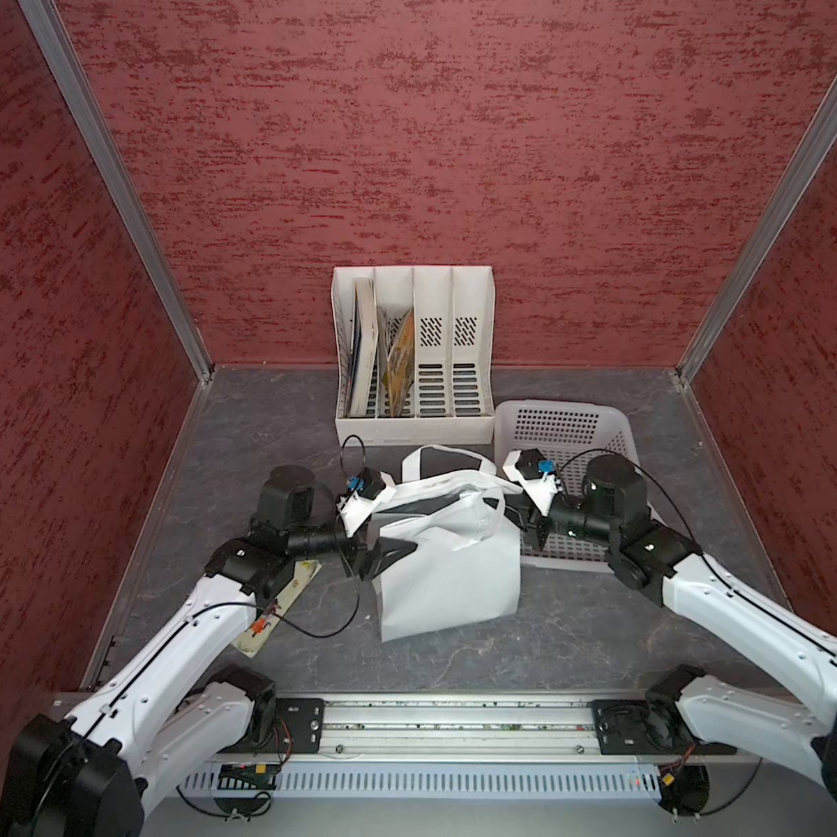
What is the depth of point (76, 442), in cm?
81.6
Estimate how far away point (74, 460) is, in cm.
80.9
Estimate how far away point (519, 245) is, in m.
1.01
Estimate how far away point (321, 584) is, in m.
0.89
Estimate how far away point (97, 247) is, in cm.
86.7
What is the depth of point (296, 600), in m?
0.87
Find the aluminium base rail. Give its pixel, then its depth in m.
(360, 731), 0.764 m
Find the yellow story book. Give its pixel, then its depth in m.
(397, 335), 0.969 m
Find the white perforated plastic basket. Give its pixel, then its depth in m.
(568, 434), 1.058 m
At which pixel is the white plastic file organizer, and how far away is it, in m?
(413, 345), 1.048 m
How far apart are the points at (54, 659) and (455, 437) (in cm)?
76.7
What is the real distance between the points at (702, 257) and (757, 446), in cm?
39.9
